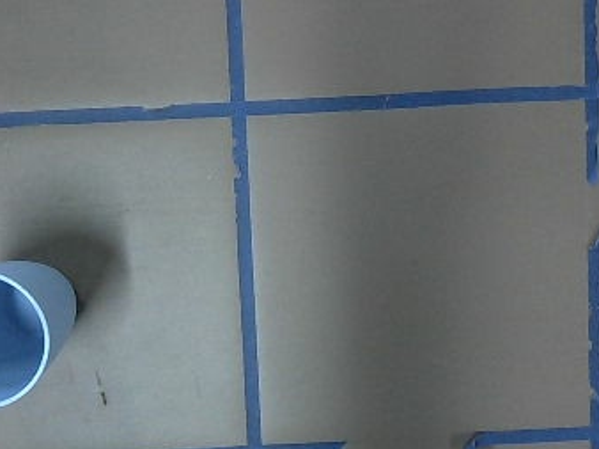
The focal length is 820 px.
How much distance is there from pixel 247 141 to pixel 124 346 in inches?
6.53

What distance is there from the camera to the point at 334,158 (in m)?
0.558

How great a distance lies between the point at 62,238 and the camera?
1.853 feet

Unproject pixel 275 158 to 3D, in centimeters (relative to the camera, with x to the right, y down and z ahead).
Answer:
(-1.6, -4.5, 55.8)

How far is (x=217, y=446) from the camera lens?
58.2cm

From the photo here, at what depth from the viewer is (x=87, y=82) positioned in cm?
55.1

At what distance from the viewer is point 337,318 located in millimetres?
571

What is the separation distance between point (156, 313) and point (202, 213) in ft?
0.250

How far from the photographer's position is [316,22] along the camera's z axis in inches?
21.54

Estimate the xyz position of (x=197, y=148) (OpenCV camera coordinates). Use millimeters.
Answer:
(-69, -52, 557)

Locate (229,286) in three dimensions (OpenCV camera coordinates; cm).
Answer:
(-4.8, 4.3, 56.9)

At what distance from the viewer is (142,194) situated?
56.1cm

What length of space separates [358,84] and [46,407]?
1.019 feet

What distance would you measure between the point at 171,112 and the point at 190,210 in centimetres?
6.8

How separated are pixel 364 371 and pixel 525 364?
113 mm

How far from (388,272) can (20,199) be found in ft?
0.843

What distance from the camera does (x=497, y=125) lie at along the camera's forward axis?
556mm

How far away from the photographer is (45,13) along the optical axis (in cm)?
54.6
